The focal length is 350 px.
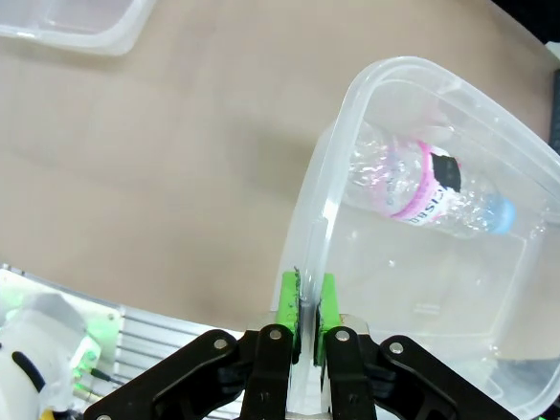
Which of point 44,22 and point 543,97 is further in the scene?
point 543,97

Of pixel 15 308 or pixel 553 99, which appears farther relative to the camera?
pixel 553 99

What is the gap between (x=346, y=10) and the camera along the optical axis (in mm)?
400

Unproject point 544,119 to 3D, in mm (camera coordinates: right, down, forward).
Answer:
(445, -155, 451)

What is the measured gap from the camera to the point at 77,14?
0.320m

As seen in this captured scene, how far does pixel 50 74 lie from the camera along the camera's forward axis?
0.323 meters

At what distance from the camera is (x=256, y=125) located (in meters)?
0.390

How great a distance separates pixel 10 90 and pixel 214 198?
29.2 centimetres

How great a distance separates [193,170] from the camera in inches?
14.85

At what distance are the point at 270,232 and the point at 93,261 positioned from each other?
0.211 meters

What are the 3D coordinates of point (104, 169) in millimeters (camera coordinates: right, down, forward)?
(-194, -45, 351)

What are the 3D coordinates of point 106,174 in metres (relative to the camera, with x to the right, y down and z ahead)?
(-0.192, -0.040, 0.352)

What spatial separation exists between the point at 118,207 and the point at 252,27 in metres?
0.260

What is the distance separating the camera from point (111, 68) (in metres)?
0.342

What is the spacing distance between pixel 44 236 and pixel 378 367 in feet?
1.243

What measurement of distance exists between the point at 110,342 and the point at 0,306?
0.152m

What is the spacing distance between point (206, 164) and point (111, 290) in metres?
0.182

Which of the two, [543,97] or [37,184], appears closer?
[37,184]

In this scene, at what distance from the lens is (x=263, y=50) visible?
38.2cm

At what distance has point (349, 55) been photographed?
1.346 feet

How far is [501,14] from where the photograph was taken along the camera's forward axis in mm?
421
